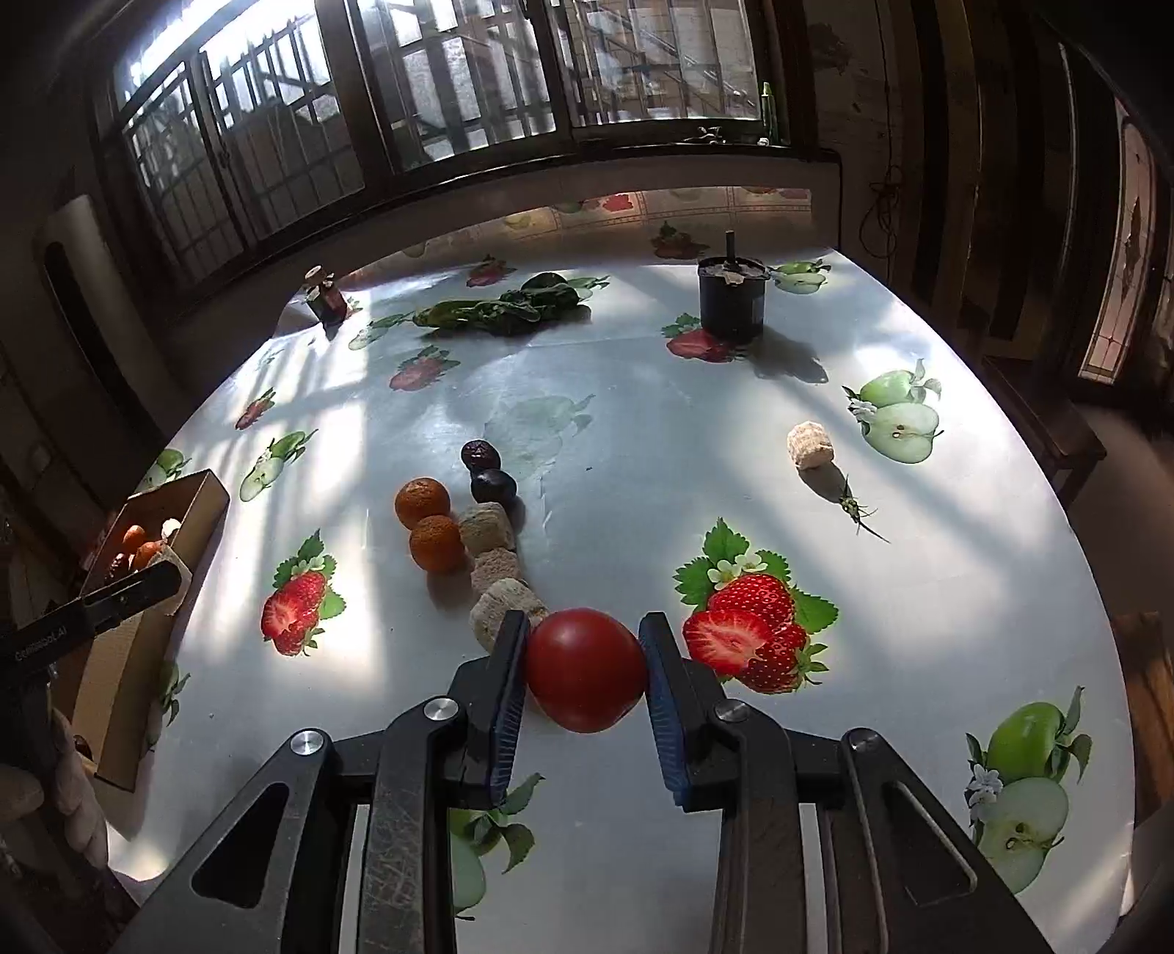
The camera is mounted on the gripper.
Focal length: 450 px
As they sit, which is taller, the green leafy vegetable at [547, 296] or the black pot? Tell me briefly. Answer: The black pot is taller.
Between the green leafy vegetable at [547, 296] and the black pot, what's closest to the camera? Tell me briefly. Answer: That's the black pot.
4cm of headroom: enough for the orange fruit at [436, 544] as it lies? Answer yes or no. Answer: yes
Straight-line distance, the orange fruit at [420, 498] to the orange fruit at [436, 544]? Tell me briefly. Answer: About 3.7cm apart.
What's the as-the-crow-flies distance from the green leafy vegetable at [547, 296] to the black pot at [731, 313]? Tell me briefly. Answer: Somewhere around 18.7cm.
